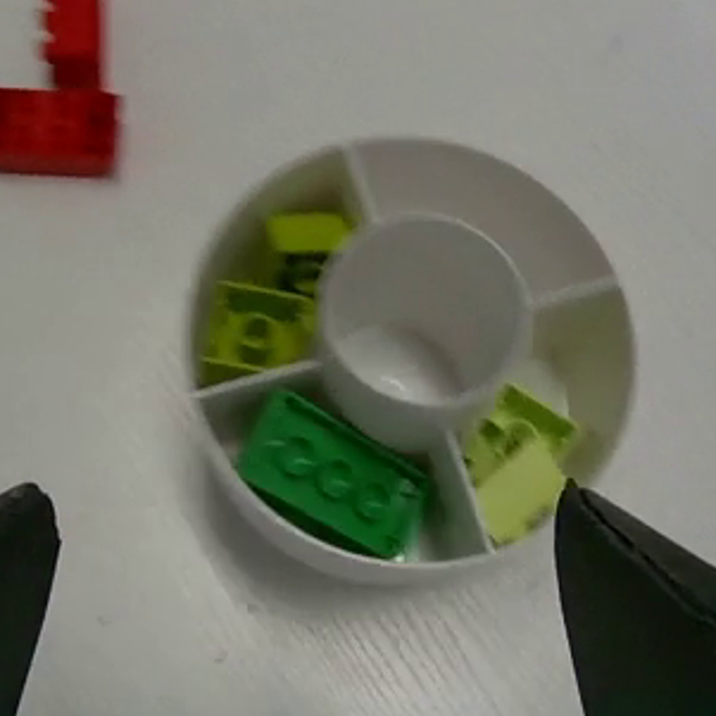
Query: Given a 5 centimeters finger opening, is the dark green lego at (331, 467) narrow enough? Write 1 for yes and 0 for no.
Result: 1
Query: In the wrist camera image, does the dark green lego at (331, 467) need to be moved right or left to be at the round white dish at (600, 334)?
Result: right
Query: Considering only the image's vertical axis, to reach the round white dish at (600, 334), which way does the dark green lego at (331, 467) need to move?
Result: up
